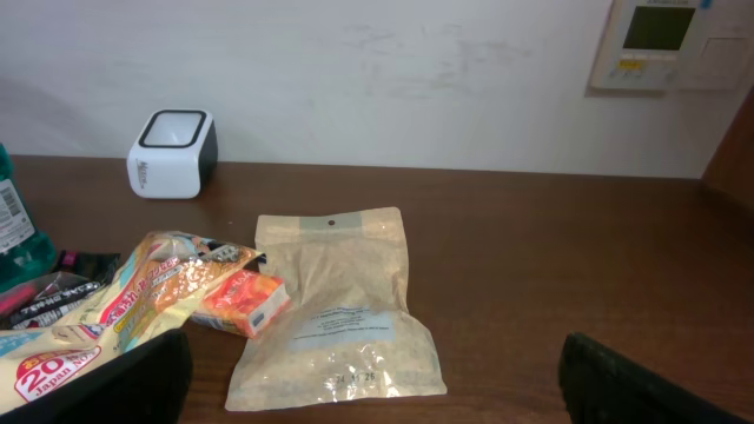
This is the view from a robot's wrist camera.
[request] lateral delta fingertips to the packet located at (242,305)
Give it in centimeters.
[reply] Looks like 10.3cm left.
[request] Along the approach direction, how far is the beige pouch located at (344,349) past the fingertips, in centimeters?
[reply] Approx. 12.9cm.
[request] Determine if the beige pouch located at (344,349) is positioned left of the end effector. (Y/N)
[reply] Y
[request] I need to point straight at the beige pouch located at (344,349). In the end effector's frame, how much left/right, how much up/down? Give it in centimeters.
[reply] You'd move 2.1cm left and 12.6cm down.
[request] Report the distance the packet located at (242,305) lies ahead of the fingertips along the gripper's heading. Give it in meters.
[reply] About 0.166m along the axis.
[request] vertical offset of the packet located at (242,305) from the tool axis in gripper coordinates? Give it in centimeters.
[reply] Go 11.8cm down.
